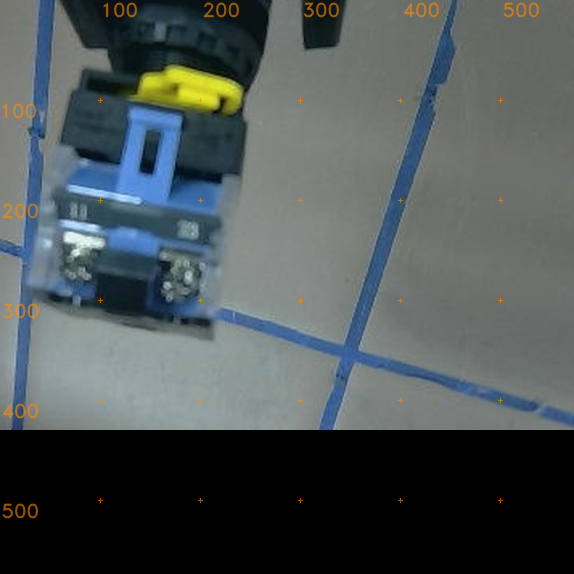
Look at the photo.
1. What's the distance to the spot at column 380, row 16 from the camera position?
42.6 centimetres.
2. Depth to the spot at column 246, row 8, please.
13.0 centimetres.
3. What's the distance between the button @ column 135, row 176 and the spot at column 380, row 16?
33.4 centimetres.
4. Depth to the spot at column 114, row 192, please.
11.7 centimetres.
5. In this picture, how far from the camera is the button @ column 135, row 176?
11.8 centimetres.
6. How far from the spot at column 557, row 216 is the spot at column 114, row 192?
37.9 centimetres.
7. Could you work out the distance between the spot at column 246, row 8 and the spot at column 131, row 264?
4.8 centimetres.
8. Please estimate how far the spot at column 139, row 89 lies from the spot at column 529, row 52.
34.0 centimetres.
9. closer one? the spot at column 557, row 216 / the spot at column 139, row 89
The spot at column 139, row 89.
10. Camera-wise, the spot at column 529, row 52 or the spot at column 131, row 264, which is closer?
The spot at column 131, row 264.
